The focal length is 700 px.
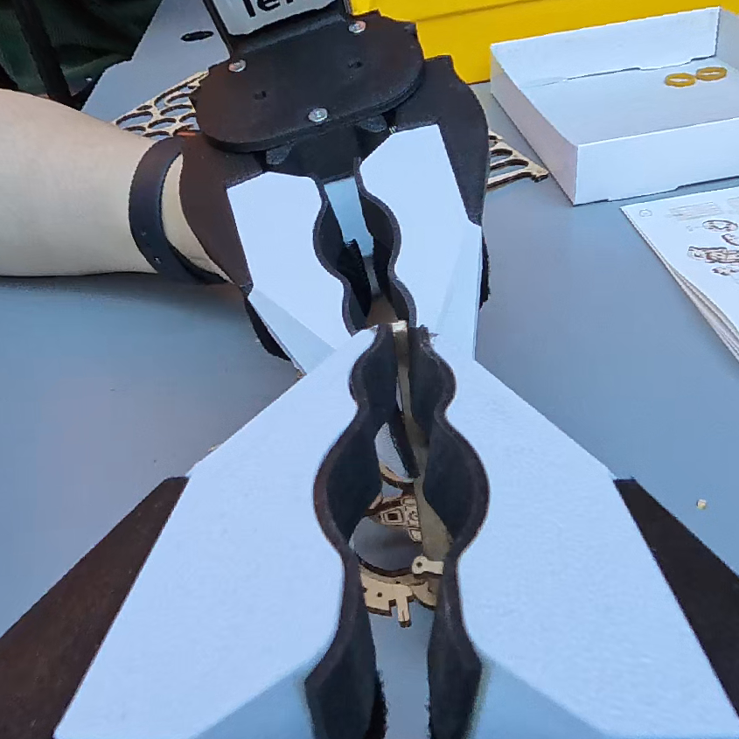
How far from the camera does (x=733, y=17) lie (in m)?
0.48

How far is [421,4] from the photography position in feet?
1.62

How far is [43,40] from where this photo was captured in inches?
30.41

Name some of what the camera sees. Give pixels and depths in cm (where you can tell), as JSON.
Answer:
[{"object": "white tray", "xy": [686, 110]}, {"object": "cut-out wooden sheet", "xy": [158, 110], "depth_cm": 58.1}, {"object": "wooden subassembly", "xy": [400, 578], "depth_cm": 21.3}, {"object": "grey table", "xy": [77, 437], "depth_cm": 29.0}]

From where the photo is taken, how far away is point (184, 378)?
31.0 cm

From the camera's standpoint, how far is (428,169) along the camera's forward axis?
0.19m

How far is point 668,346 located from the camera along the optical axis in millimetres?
279

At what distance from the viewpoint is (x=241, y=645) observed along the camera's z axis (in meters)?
0.07

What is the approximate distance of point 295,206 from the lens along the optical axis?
0.645 ft
